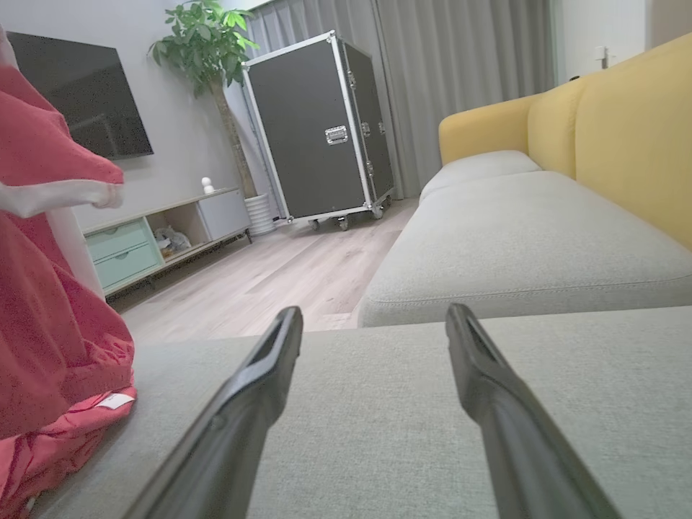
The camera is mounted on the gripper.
Which sits closer to the camera, the black wheeled case at pixel (318,130) or the point at (382,410), in this frame?
Answer: The point at (382,410)
Which sits closer to the camera, the point at (166,259) or the plant at pixel (203,43), in this frame?
Answer: The point at (166,259)
Which sits closer to the camera, the point at (326,63) or the point at (362,272), in this frame?
Answer: The point at (362,272)
Which sits closer to the camera, the point at (537,329) or the low cabinet at pixel (145,241), in this frame?
Answer: The point at (537,329)
